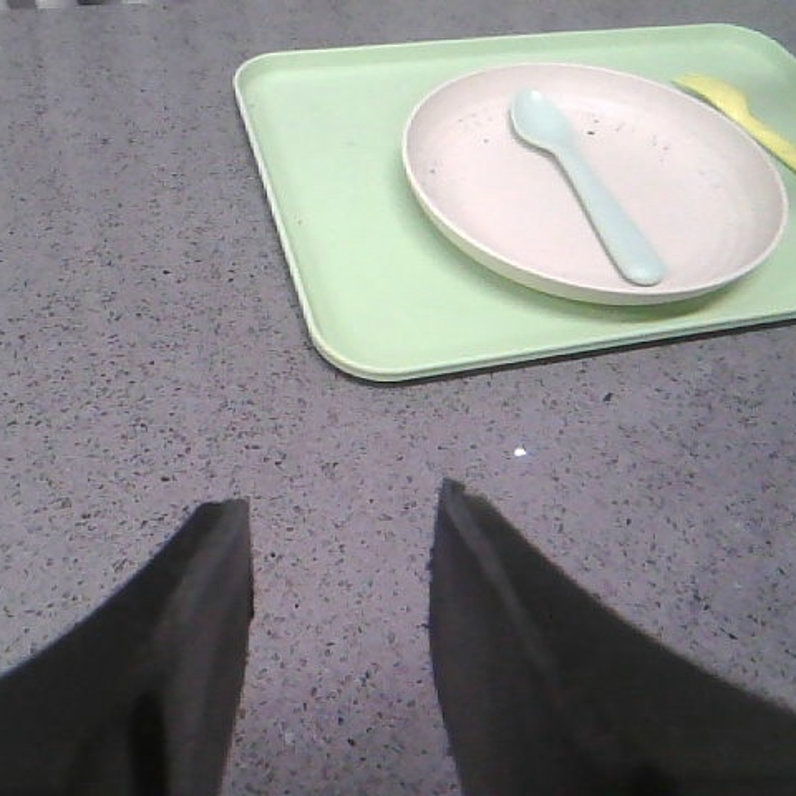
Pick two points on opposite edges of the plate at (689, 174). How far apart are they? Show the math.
Physical size ≈ 19.2 cm
Edge pixels: (404, 137), (782, 232)
Size in the image = √((782 − 404)² + (232 − 137)²) = 390 px
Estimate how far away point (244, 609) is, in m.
0.111
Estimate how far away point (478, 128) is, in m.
0.478
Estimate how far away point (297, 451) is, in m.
0.331
